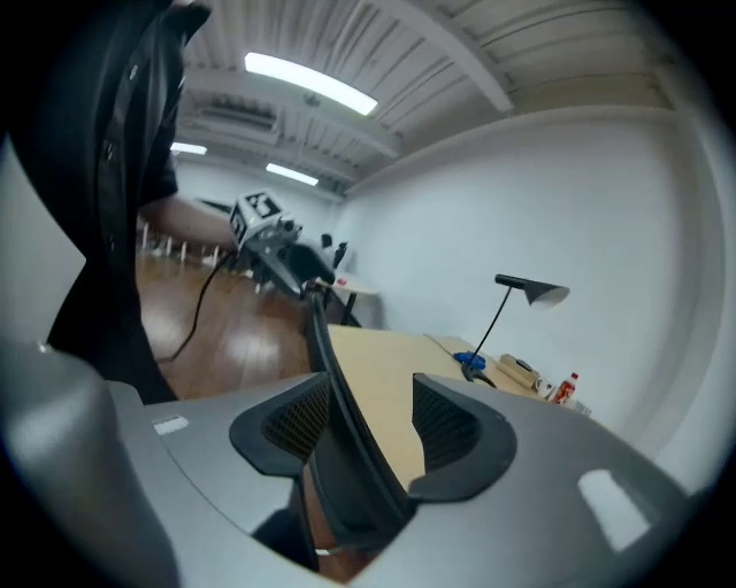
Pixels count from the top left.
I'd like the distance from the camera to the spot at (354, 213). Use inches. 143.8 inches
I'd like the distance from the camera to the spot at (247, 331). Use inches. 59.7 inches
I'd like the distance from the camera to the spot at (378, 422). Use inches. 13.3 inches
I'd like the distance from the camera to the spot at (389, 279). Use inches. 84.2 inches
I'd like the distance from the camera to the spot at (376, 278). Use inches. 94.9 inches
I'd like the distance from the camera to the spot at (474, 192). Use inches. 49.2 inches
